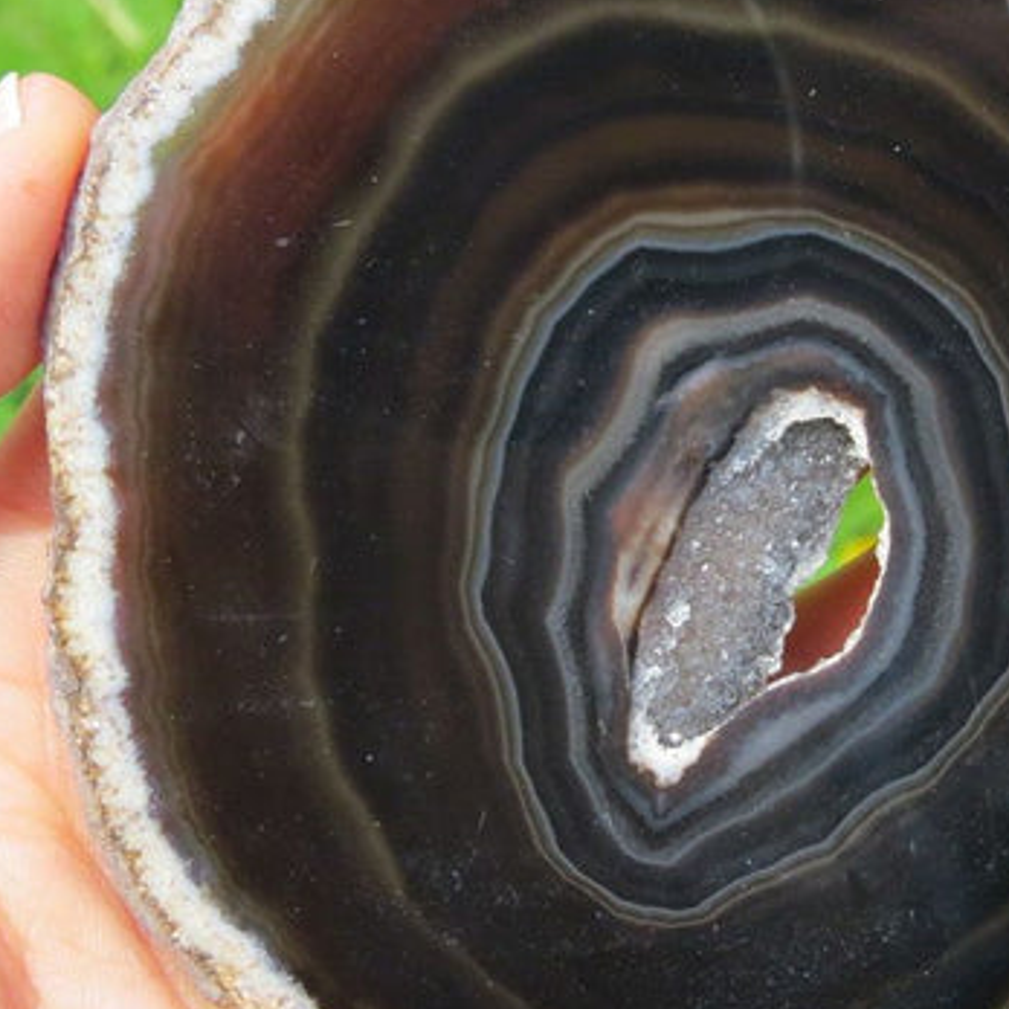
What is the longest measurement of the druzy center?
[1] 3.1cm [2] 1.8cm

[1] 3.1cm

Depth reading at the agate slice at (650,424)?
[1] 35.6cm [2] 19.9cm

[2] 19.9cm

